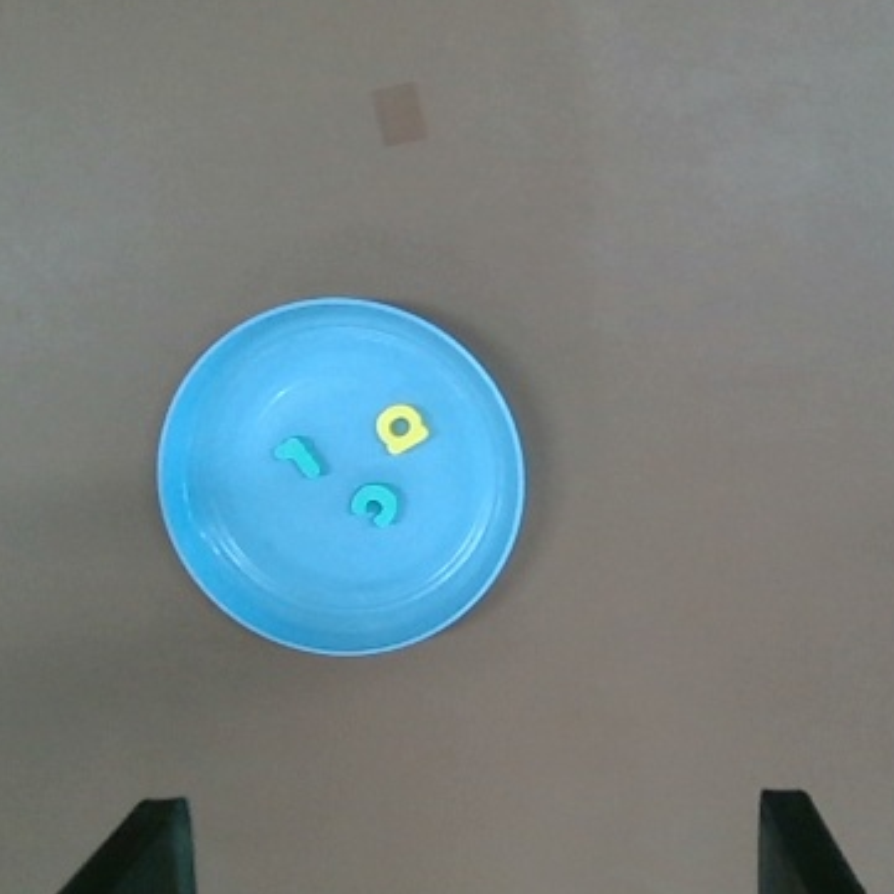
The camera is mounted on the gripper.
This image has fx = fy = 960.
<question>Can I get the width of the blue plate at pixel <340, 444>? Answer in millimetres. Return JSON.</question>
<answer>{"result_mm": 196}</answer>
